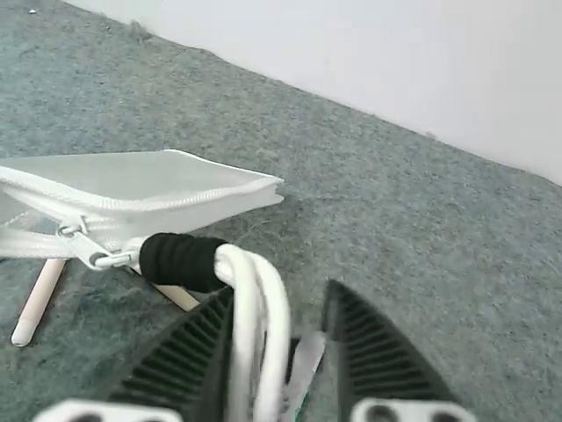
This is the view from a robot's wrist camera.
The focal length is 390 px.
depth diff the point at (39, 54) - the point at (544, 323) (inches): 7
est. distance the point at (430, 48) to the point at (544, 323) (inches): 11
farthest of the point at (438, 393) and the point at (74, 378): point at (74, 378)
the point at (430, 48) depth (inches): 16
the point at (470, 18) distance from lens (inches): 15
d(the point at (470, 18), the point at (409, 371)) (inches): 15
the point at (409, 371) depth value (inches): 3
